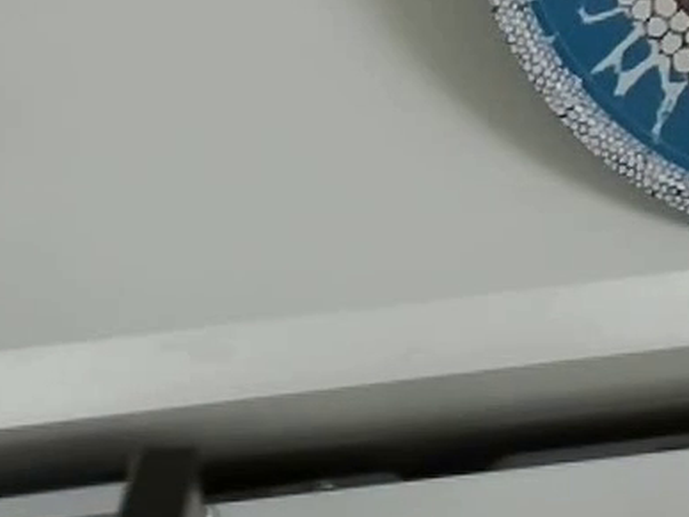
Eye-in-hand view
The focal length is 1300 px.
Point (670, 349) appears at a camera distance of 305 mm.
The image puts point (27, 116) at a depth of 736 mm.
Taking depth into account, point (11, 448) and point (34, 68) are 475 mm apart.
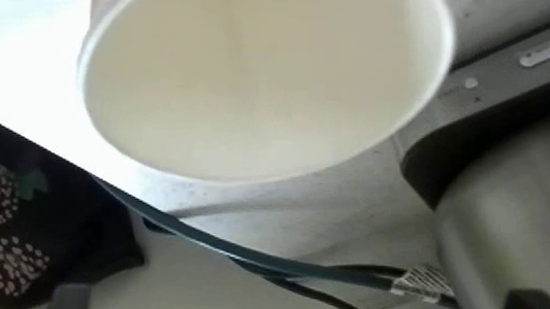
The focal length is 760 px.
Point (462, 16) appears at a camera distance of 342 mm.
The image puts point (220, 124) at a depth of 208 mm.
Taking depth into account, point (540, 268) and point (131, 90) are 220 mm apart.
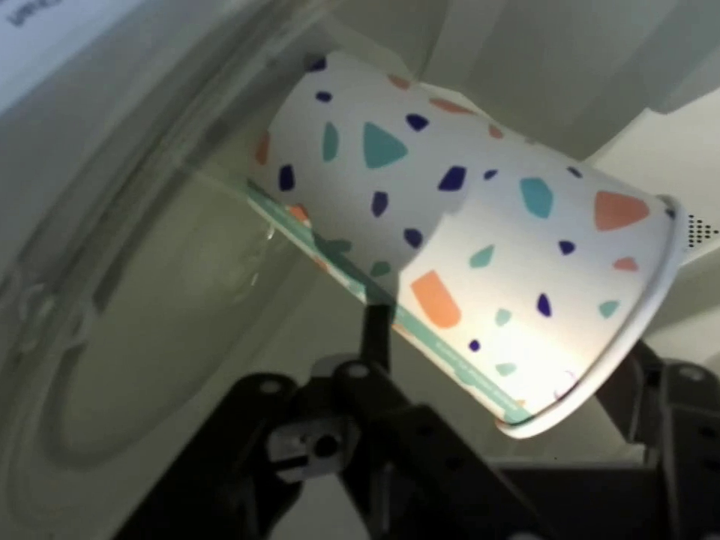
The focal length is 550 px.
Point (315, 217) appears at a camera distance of 160 mm.
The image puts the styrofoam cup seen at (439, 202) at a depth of 142 mm.
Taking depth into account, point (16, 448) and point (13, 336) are 43 mm apart.
